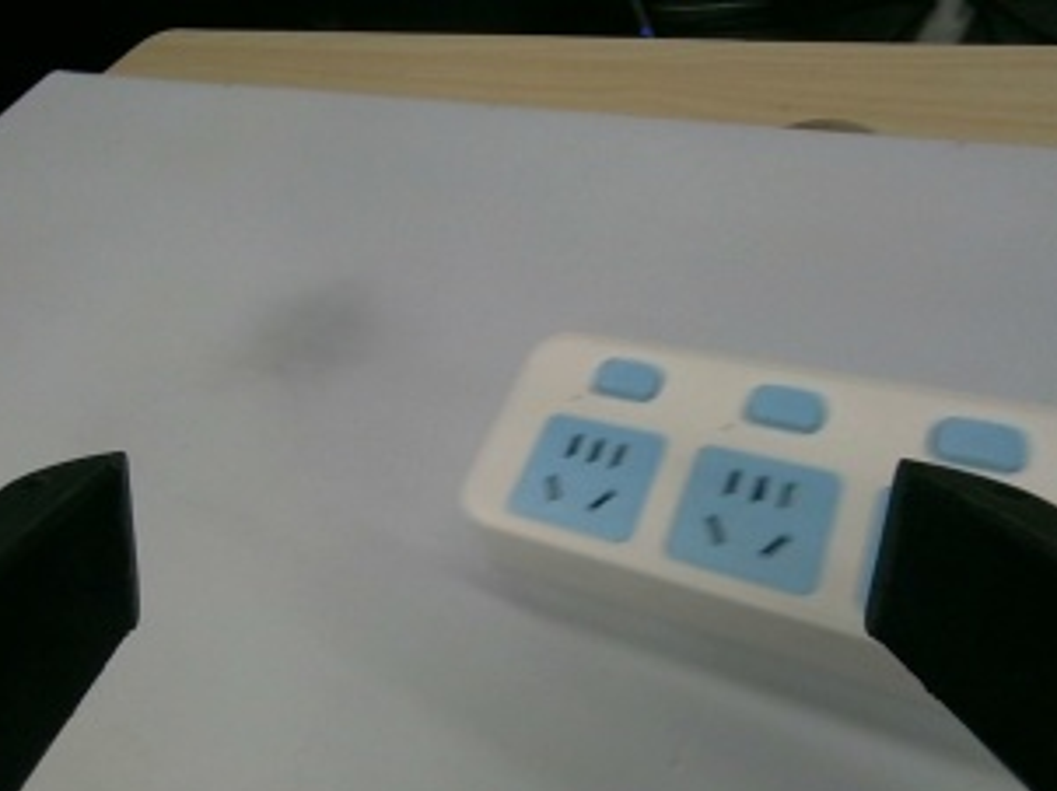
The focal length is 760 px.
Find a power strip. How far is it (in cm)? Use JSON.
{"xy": [677, 481], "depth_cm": 19.3}
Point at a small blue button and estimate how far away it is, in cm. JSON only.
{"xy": [981, 446], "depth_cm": 17.5}
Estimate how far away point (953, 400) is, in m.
0.18
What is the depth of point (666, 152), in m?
0.32
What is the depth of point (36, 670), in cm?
7.2
